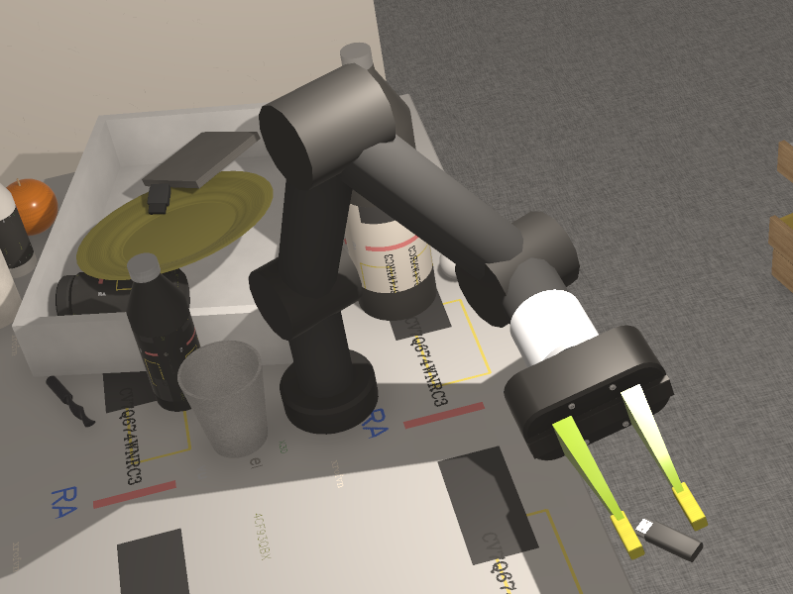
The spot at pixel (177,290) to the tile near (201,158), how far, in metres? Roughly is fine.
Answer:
0.3 metres.
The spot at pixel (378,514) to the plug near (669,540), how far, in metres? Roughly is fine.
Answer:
0.4 metres.
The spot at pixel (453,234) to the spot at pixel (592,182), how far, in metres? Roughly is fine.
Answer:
1.9 metres.
